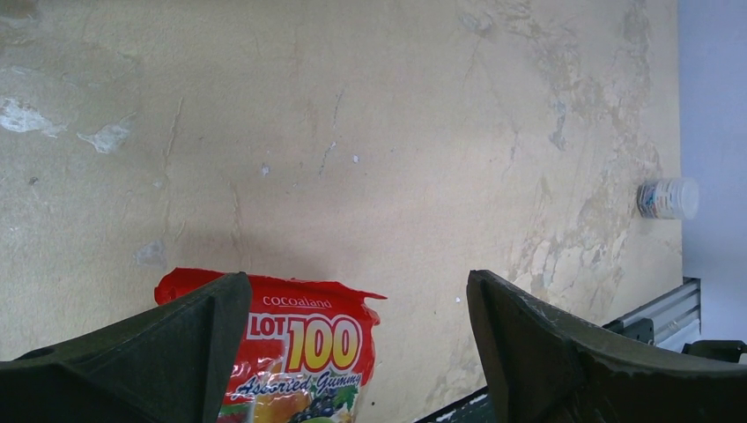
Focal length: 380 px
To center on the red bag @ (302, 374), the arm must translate left.
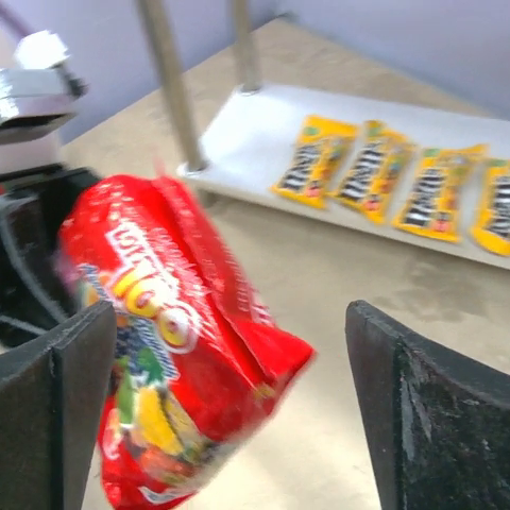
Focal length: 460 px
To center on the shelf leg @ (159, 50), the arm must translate left.
